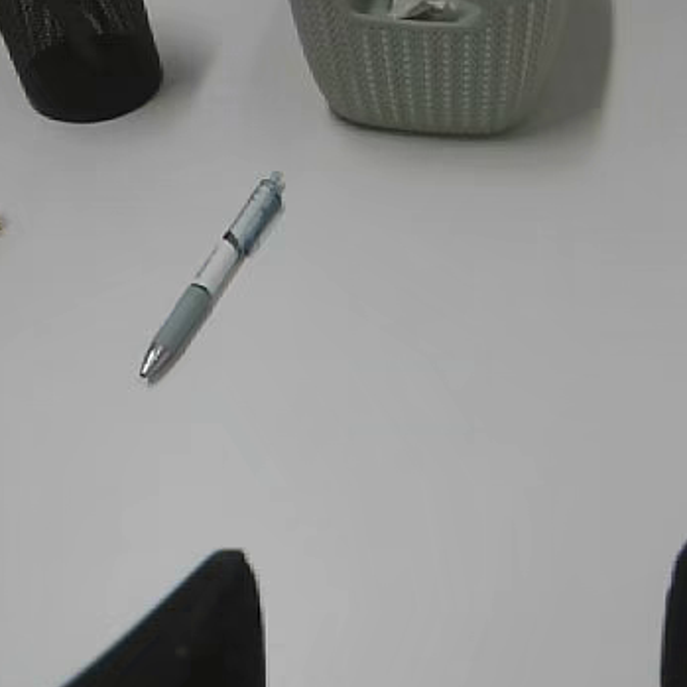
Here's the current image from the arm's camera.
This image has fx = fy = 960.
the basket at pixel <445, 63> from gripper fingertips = 42.6cm
